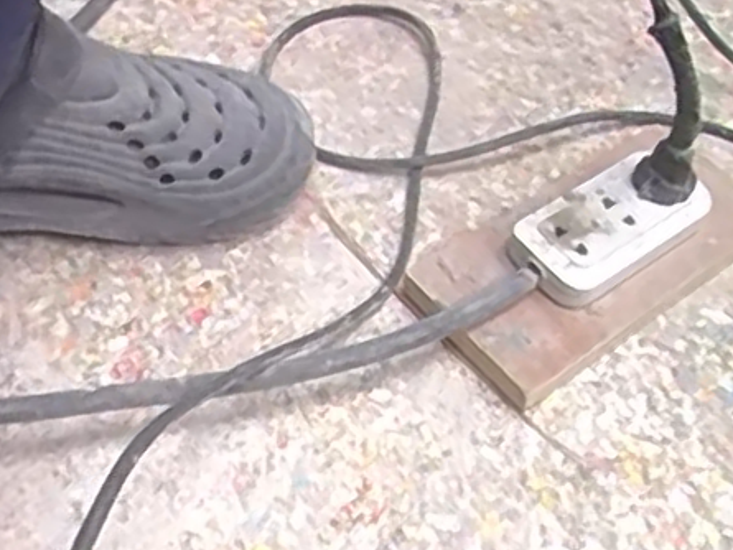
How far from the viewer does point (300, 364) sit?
0.495m

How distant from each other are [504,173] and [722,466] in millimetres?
229

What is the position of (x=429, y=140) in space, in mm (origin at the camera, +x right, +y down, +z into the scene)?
(41, -88, 649)

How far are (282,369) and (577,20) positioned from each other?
1.310 ft

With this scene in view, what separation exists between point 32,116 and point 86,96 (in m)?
0.031

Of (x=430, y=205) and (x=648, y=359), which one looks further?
(x=430, y=205)

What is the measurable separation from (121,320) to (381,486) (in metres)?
0.174

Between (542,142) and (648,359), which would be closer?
(648,359)

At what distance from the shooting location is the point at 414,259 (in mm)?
587

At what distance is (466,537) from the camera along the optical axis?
1.583ft

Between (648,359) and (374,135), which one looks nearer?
(648,359)

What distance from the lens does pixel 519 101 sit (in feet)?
2.227

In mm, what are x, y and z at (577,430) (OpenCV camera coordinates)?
(111, 82, 519)

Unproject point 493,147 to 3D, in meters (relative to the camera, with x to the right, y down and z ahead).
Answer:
(0.084, -0.084, 0.648)

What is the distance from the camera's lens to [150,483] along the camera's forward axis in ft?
1.625

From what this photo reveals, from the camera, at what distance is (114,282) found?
1.873 feet

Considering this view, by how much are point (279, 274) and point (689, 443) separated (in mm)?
245

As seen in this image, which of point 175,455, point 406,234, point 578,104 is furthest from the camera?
point 578,104

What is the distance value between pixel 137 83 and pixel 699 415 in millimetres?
362

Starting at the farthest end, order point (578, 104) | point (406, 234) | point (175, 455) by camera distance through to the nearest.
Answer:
point (578, 104) → point (406, 234) → point (175, 455)

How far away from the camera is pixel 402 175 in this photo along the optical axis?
63.0cm

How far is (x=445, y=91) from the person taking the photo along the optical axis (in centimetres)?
68.3

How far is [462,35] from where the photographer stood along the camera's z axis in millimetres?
723
